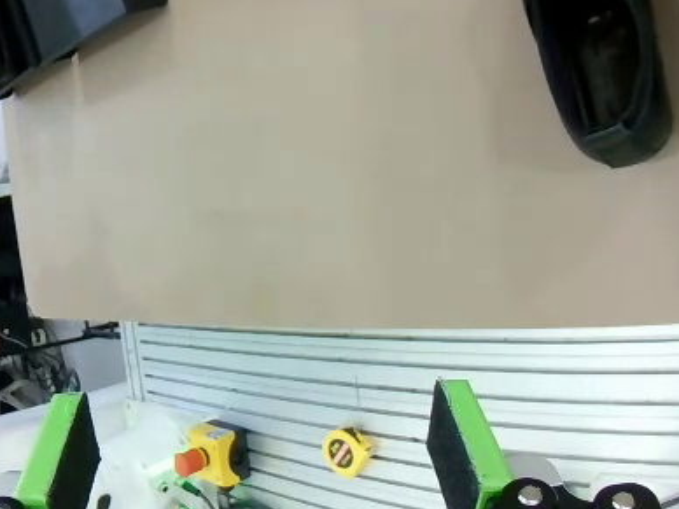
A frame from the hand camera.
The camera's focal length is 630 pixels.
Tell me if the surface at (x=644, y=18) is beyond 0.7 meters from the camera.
Nope

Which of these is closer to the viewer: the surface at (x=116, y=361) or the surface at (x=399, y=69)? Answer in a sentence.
The nearer to the camera, of the surface at (x=116, y=361) and the surface at (x=399, y=69), is the surface at (x=399, y=69).

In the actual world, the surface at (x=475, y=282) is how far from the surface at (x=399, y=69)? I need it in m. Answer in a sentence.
The distance of the surface at (x=475, y=282) from the surface at (x=399, y=69) is about 0.181 meters.

